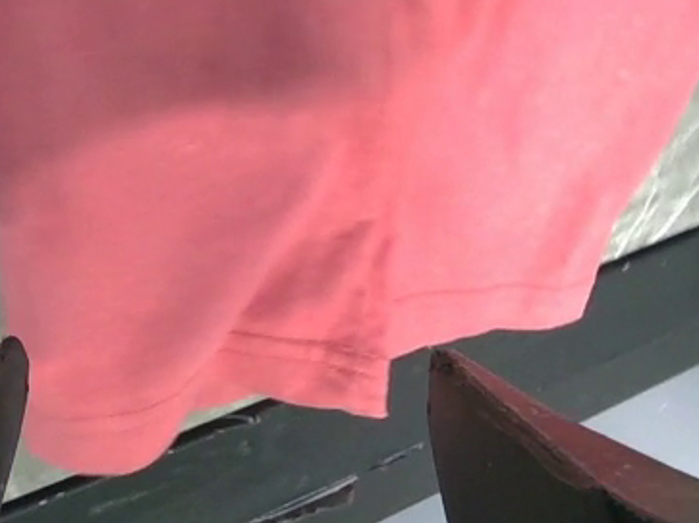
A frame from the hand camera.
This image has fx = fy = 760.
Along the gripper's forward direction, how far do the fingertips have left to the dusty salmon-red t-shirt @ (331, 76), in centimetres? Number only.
9.0
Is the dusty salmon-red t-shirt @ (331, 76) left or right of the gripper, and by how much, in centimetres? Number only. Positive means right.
2.6
